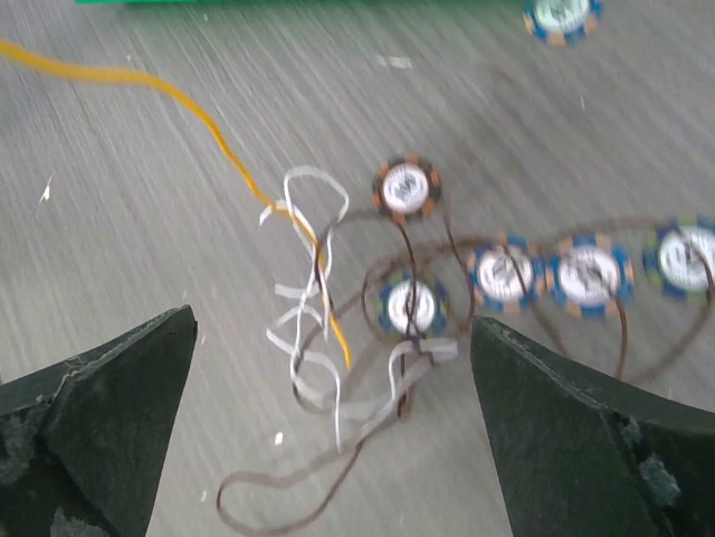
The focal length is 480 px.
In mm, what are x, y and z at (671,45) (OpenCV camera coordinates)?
(163, -116, 256)

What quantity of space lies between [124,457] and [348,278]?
0.193 meters

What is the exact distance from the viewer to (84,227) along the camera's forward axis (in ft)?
1.182

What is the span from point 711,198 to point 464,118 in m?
0.130

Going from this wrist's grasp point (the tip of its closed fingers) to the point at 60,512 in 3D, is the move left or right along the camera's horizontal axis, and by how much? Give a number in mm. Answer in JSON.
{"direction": "left", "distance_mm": 41}

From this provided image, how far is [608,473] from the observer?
0.076 metres

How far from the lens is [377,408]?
269mm

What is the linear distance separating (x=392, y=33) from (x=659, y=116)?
0.161m

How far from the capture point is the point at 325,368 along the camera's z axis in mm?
282

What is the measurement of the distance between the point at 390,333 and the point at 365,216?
0.235 feet

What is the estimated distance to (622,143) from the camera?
0.255 meters

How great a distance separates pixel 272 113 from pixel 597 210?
0.209 m

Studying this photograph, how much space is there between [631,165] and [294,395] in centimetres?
22.2

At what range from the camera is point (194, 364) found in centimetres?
31.0

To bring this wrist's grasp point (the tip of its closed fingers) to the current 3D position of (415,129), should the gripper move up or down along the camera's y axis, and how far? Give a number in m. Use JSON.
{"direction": "up", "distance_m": 0.101}

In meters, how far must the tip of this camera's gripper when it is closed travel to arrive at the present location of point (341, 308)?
0.137

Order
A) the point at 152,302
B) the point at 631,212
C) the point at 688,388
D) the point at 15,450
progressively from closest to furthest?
the point at 15,450 < the point at 688,388 < the point at 631,212 < the point at 152,302

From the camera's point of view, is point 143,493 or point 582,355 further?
point 582,355

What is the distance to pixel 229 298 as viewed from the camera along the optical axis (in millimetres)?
310

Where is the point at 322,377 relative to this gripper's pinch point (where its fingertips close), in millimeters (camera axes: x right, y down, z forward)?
(-12, 46, 132)

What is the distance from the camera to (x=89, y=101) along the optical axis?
1.256ft

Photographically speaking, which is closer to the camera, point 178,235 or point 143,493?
point 143,493

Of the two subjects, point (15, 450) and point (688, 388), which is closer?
point (15, 450)

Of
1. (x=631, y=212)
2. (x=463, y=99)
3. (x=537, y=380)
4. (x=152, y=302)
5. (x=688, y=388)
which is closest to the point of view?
(x=537, y=380)

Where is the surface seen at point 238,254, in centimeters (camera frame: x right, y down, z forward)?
(-7.8, -0.9, 31.4)

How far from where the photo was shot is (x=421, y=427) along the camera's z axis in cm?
26.0

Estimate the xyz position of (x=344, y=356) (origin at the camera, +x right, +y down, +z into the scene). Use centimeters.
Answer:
(-0.8, 5.1, 28.0)
